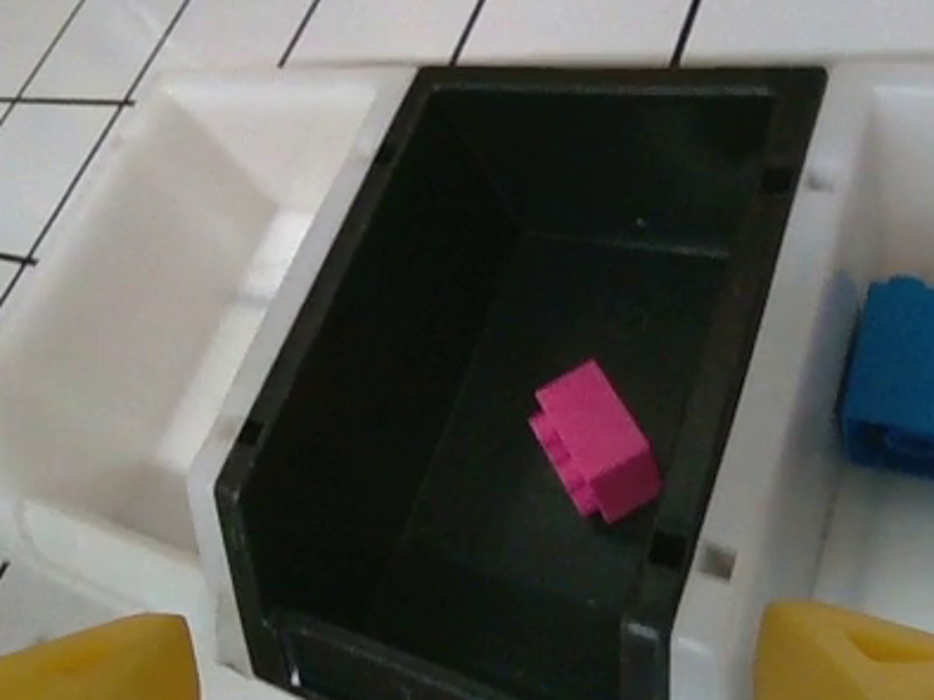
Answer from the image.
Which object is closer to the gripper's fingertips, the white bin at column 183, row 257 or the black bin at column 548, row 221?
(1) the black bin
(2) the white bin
1
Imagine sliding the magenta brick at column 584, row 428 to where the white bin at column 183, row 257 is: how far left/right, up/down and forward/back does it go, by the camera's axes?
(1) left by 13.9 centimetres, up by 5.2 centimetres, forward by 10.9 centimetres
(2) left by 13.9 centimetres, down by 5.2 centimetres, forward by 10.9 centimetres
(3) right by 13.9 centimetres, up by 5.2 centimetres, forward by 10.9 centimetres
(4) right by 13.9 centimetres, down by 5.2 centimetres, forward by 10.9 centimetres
1
